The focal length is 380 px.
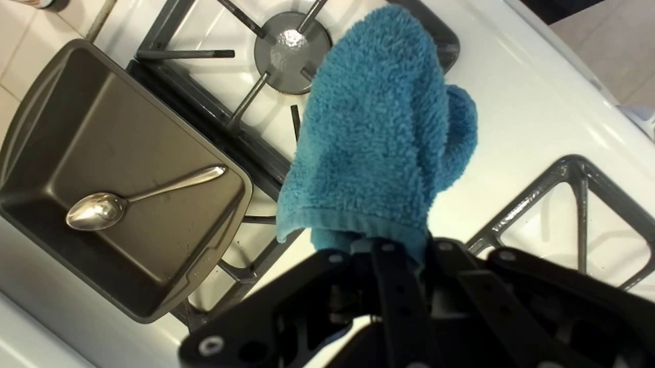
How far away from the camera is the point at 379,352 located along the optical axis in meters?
0.083

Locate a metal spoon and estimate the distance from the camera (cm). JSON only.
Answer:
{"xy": [97, 210], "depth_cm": 41.8}

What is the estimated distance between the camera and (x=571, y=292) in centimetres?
10.2

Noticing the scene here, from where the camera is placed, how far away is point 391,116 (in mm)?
136

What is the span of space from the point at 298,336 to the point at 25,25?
0.496 metres

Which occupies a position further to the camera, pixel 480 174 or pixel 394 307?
pixel 480 174

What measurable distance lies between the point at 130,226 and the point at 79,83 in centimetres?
16.3

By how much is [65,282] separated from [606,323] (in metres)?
0.538

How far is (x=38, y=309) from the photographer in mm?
418

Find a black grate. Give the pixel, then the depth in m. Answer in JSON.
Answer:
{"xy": [255, 145], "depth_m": 0.414}

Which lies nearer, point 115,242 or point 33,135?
point 33,135

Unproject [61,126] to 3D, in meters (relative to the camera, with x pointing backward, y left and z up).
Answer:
(-0.394, 0.282, 0.063)

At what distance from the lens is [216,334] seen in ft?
0.289

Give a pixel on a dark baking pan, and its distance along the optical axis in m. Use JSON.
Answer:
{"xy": [138, 132], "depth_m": 0.403}

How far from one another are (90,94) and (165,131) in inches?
3.30

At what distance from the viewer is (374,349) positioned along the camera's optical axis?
0.277 feet

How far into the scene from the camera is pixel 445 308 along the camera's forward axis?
113 mm

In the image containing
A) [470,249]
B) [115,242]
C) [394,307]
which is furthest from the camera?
[115,242]

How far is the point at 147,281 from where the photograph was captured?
43.7cm

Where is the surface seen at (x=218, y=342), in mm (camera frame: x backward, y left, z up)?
(-86, 25, -36)
